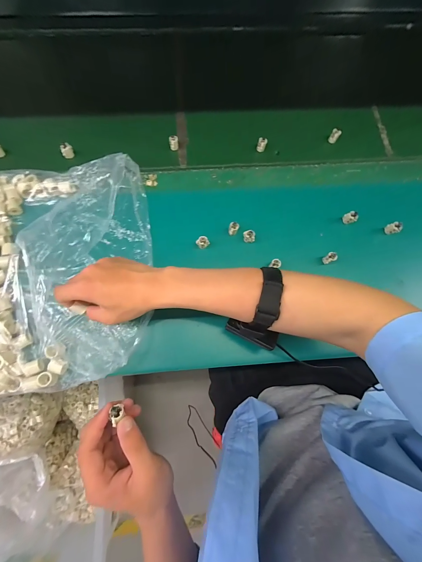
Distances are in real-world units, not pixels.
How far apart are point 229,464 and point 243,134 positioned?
816 mm

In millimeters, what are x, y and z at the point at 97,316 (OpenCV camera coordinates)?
(-151, 48, 321)

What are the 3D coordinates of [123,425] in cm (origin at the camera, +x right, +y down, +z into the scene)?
(-8.8, 14.6, 24.2)

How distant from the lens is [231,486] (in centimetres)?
21.9

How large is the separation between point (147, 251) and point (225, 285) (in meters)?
0.171

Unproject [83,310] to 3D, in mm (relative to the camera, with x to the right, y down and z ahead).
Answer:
(-177, 40, 334)

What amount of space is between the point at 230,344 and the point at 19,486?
834 millimetres

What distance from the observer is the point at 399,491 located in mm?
175

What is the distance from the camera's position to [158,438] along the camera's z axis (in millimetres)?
949

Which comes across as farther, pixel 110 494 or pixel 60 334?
pixel 60 334

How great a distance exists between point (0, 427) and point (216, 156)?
3.310 ft

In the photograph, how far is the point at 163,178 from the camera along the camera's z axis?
0.444m

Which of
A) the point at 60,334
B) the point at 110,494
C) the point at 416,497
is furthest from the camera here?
the point at 60,334

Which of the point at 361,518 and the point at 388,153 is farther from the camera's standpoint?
the point at 388,153

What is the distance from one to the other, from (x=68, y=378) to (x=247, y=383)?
1.101 feet

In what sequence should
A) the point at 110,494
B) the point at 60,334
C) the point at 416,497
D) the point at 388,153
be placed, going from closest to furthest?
the point at 416,497 < the point at 110,494 < the point at 60,334 < the point at 388,153

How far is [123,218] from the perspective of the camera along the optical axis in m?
0.407

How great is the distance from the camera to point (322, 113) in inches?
27.02

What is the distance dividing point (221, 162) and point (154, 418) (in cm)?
99.5

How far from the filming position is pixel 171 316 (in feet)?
1.225

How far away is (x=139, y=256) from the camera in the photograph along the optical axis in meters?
0.396

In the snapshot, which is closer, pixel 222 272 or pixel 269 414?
pixel 222 272

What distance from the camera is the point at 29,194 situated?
1.326 ft
